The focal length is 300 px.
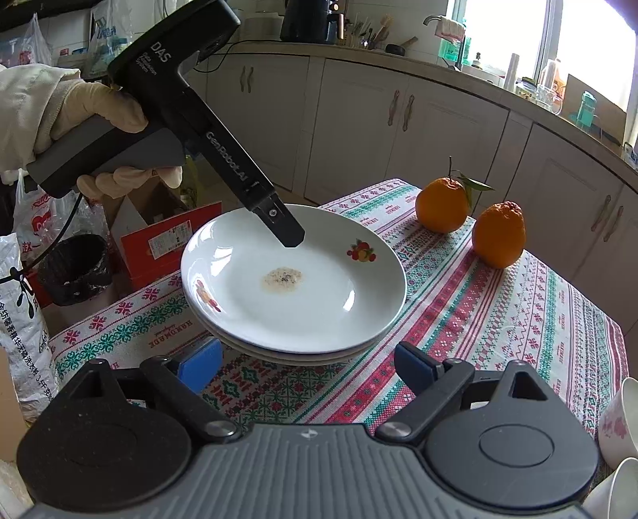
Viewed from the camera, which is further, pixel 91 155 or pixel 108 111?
pixel 91 155

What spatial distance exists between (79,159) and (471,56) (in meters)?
1.627

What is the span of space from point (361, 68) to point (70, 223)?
120.9cm

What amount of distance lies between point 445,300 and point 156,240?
0.693 metres

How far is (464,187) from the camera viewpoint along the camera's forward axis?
370 millimetres

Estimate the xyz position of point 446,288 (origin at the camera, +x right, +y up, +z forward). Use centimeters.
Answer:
(15.6, -1.6, 31.3)

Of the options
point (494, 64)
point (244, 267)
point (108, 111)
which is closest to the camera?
point (108, 111)

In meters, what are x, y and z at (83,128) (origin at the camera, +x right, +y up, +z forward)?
(-0.161, 0.104, 0.146)

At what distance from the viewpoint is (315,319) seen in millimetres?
233

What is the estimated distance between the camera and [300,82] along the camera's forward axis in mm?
1112

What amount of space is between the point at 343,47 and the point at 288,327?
3.760 feet

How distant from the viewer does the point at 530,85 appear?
81.3 cm

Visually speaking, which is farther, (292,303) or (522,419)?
(292,303)

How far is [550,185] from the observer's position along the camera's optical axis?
0.700 meters

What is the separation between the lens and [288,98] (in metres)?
1.192

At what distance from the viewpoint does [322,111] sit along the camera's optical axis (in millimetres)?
1127

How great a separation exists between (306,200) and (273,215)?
4.183 feet

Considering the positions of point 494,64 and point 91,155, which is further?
point 494,64

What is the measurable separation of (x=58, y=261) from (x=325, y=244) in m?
0.894

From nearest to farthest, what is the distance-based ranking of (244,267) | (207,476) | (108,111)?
(207,476) → (108,111) → (244,267)

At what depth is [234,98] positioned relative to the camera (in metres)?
1.392

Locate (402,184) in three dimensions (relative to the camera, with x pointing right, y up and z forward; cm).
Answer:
(17.6, 16.9, 52.4)

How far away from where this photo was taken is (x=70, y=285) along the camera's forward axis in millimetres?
604
